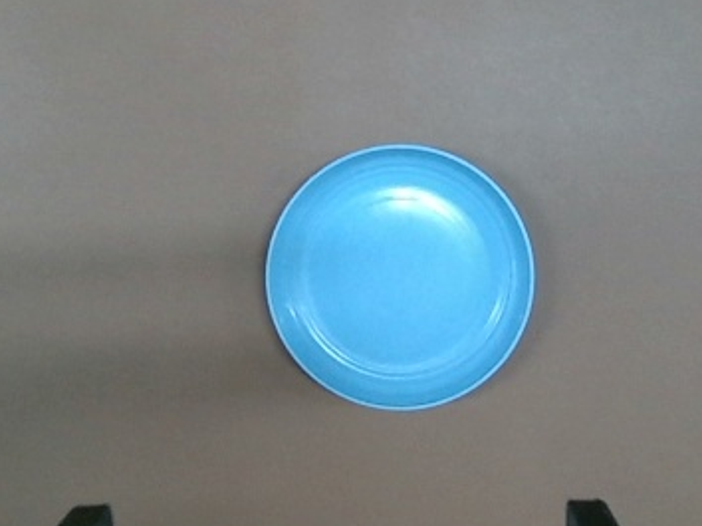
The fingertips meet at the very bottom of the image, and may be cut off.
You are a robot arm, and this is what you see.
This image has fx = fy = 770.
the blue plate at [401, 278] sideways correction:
0.021 meters to the right
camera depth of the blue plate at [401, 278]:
0.582 meters
